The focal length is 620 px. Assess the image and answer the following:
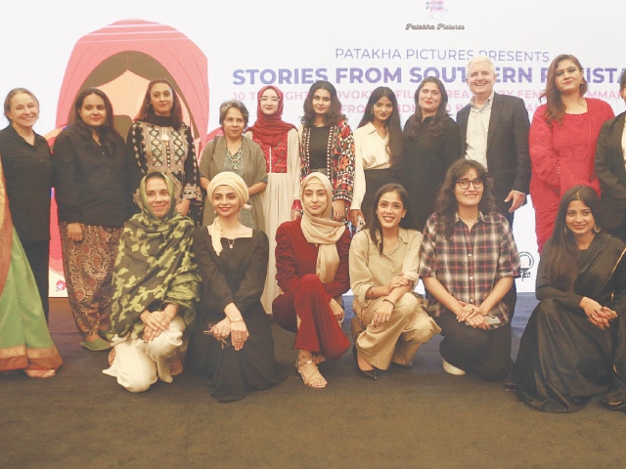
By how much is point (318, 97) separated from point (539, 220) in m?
1.46

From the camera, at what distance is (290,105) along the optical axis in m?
5.04

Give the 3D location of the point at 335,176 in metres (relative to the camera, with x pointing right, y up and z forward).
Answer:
(0.14, 0.34, 3.64)

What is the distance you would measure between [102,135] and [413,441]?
230 centimetres

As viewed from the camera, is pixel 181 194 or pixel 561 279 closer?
pixel 561 279

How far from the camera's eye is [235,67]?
5026mm

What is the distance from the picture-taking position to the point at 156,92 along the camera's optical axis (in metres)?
3.44

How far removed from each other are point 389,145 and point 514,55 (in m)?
2.08

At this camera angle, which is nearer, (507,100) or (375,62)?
(507,100)

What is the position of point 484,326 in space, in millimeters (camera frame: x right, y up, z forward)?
(770, -415, 2770)

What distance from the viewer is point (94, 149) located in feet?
11.0

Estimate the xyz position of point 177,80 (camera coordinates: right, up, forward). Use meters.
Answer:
(-1.10, 1.26, 5.06)

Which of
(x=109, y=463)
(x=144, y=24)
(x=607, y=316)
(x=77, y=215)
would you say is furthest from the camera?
(x=144, y=24)

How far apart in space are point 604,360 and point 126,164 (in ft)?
8.47

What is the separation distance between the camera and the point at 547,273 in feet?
8.89

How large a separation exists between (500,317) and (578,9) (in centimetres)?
339

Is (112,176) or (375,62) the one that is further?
(375,62)

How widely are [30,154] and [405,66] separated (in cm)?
303

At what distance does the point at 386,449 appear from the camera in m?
2.08

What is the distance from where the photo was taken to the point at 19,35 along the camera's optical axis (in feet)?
16.4

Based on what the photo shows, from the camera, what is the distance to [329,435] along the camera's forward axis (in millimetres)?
2203

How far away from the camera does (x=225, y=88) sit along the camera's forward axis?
504cm

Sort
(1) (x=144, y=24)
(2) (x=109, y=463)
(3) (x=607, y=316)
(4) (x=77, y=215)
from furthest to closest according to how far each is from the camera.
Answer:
(1) (x=144, y=24), (4) (x=77, y=215), (3) (x=607, y=316), (2) (x=109, y=463)
